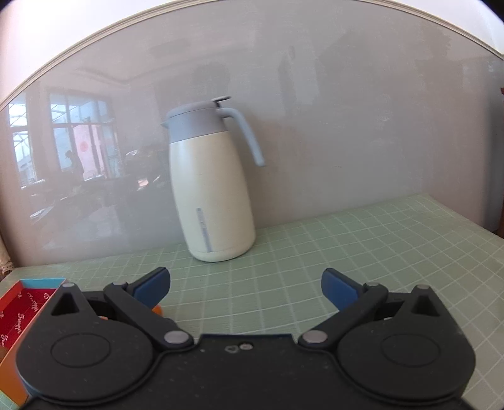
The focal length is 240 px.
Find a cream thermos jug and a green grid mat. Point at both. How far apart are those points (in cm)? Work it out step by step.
Cream thermos jug: at (211, 195), depth ≈ 36.3 cm
Green grid mat: at (346, 252), depth ≈ 35.1 cm
Difference in the image plane ≈ 23.5 cm
Depth difference = 36.3 - 35.1 = 1.2 cm
Distance = √(difference in the image plane² + depth difference²) = √(23.5² + 1.2²) = 23.5 cm
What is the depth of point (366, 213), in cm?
46.0
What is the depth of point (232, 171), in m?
0.374
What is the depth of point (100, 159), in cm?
46.0
